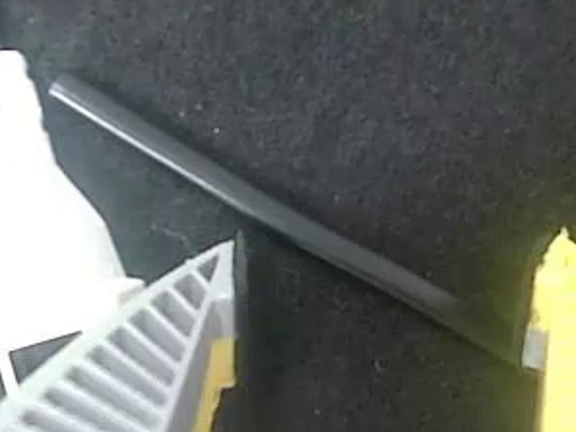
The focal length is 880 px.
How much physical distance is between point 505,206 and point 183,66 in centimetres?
5.0

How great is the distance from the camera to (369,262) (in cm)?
12.6

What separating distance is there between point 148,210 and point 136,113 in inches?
0.54

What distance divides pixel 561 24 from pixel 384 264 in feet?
0.140

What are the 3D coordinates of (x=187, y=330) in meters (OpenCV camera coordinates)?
(-0.011, 0.012, 0.096)

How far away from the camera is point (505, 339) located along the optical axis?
0.127m

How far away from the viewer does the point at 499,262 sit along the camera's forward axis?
0.416 feet

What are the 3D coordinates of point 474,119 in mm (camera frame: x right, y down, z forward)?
(27, -14, 124)

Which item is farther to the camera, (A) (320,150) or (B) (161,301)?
(A) (320,150)

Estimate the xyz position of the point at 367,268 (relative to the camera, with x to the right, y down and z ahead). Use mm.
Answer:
(11, 7, 125)

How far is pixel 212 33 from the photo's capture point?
4.82 inches

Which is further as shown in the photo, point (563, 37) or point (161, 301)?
point (563, 37)

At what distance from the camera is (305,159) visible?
0.125 metres

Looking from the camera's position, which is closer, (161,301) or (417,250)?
(161,301)

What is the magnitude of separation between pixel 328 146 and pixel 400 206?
0.013 metres

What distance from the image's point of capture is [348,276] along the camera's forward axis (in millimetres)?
127

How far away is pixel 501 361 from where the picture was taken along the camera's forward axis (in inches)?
5.05

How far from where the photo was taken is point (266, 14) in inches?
4.81

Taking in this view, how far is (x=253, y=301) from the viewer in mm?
127

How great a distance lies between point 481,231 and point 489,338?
0.60 inches
